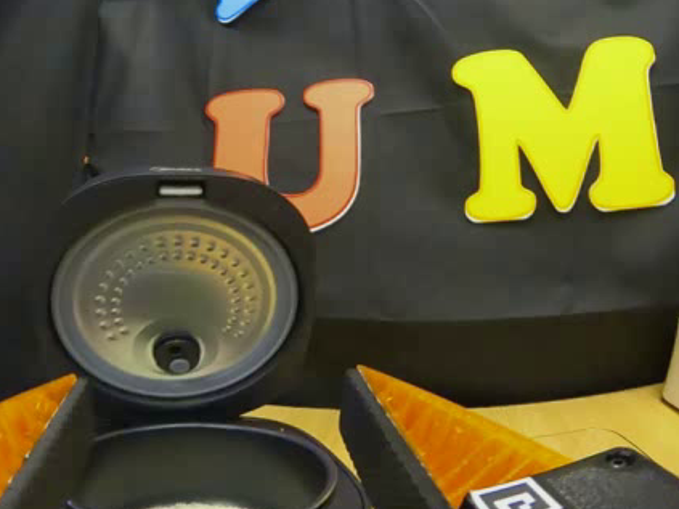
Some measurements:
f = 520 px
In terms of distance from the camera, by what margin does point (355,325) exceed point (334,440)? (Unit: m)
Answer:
0.122
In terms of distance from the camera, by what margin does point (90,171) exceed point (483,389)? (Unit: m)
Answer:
0.137
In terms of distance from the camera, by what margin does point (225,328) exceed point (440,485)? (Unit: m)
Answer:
0.305
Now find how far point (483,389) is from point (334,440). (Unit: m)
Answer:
0.256
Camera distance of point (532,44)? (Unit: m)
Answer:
0.689
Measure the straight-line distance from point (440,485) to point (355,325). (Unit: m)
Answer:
0.713
